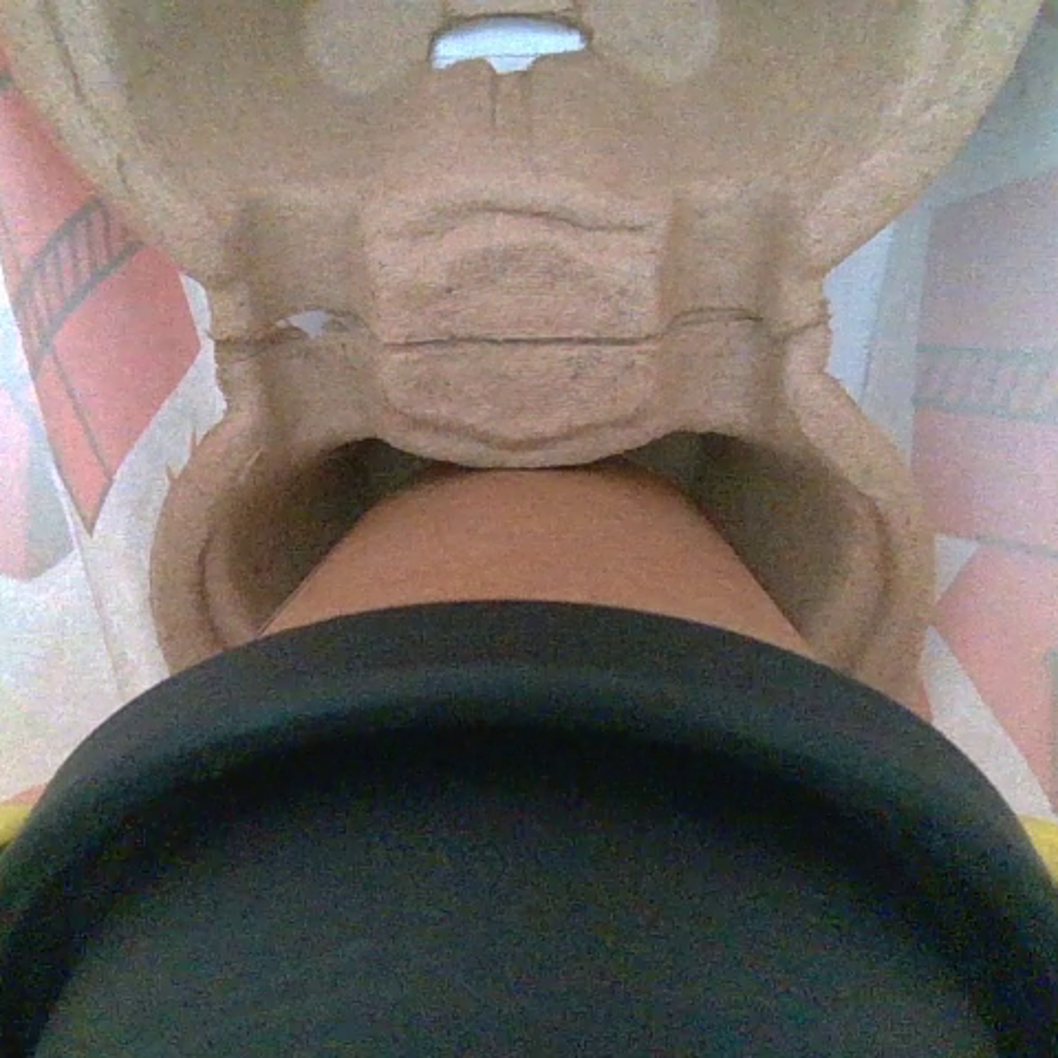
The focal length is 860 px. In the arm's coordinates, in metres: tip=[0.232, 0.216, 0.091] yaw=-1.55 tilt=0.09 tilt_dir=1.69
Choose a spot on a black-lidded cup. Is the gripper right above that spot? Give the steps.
Black-lidded cup: at (532, 860)
Where the gripper would land: (535, 529)
Error right in the image: about 0.005 m
Error up in the image: about 0.027 m (measured in the arm's xy plane; from this camera angle, the point appears below the landing spot)
Image right, in the arm's axes = (cos(yaw), sin(yaw)) = (cos(-1.55), sin(-1.55)) = (0.021, -1.000)
Image up, in the arm's axes = (-sin(yaw), cos(yaw)) = (1.000, 0.021)
Move = error right * image right + error up * image up = 0.005 * (0.021, -1.000) + 0.027 * (1.000, 0.021) = (0.027, -0.004) m
Goal = tip + move = (0.232, 0.216) + (0.027, -0.004) = (0.259, 0.212) m
Distance to move = sqrt(0.027^2 + (-0.004)^2) = 0.027 m
Lined up (within 0.02 m)? 0.027 >= 0.02, so no
